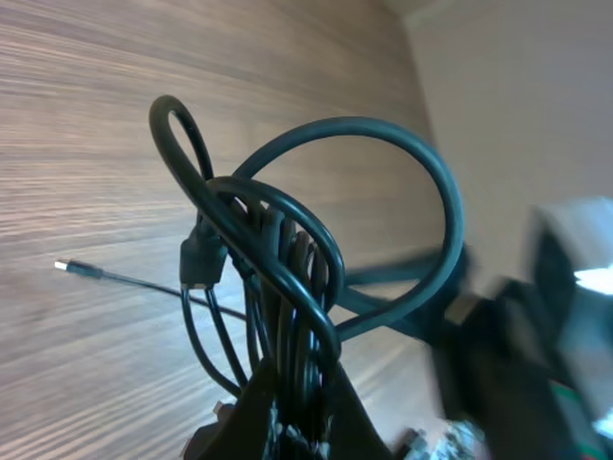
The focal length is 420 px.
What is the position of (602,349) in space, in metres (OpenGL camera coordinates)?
(0.102, -0.041, -0.142)

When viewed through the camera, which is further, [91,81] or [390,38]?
[390,38]

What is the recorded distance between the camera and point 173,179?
0.37 meters

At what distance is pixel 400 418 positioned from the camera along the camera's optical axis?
22.73 inches

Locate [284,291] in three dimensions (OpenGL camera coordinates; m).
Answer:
(-0.005, -0.013, -0.089)

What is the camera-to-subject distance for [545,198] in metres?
0.80

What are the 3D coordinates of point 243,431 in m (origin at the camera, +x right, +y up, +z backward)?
(-0.009, -0.030, -0.061)

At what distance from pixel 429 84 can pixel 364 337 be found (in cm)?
62.0

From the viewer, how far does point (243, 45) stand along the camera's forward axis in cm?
48.8

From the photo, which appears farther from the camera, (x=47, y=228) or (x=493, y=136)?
(x=493, y=136)

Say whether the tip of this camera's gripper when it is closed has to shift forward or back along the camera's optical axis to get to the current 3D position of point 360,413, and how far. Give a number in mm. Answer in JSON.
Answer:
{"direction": "back", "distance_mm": 28}

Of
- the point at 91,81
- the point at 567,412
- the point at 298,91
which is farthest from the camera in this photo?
the point at 298,91

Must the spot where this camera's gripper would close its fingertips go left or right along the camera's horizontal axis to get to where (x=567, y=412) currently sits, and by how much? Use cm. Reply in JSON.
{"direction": "right", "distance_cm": 9.8}

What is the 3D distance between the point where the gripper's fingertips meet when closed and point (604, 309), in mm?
109

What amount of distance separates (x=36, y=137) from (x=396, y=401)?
0.53 metres

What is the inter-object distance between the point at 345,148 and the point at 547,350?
0.48 metres

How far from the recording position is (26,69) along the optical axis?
0.30 metres

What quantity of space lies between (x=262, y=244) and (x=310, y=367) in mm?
28

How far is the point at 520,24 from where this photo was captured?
791 millimetres

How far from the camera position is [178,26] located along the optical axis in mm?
416

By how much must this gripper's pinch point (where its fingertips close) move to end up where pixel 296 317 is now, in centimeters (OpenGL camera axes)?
(0.0, 1.5, 0.4)

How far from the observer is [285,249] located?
9.9 cm

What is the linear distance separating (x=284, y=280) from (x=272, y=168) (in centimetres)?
40.3

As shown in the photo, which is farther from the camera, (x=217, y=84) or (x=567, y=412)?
(x=217, y=84)

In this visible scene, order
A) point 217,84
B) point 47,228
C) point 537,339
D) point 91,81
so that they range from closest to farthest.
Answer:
point 537,339
point 47,228
point 91,81
point 217,84

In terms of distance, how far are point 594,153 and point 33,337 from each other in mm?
873

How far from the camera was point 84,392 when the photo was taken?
28.2 centimetres
